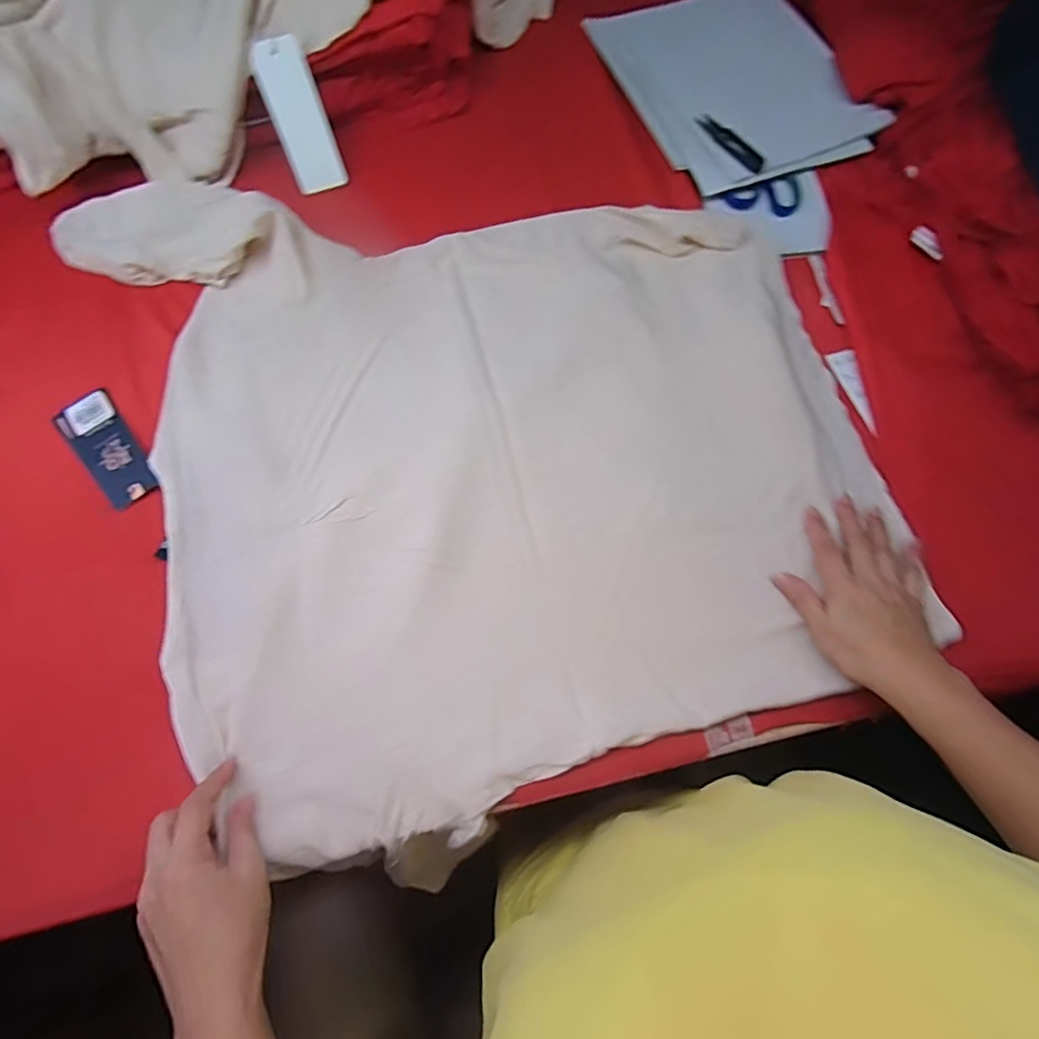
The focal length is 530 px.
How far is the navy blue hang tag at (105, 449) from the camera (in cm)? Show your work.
Opposite edges: (76, 401), (139, 500)
Physical span ≈ 10.3 cm
Apparent span = √((139 - 76)² + (500 - 401)²) = 117 px
Depth = focal length × physical span / apparent span = 530 × 10.3 / 117 = 46.7 cm
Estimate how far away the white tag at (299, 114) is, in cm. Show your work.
Opposite edges: (268, 37), (326, 191)
Physical span ≈ 16.3 cm
Apparent span = √((326 - 268)² + (191 - 37)²) = 165 px
Depth = focal length × physical span / apparent span = 530 × 16.3 / 165 = 52.4 cm
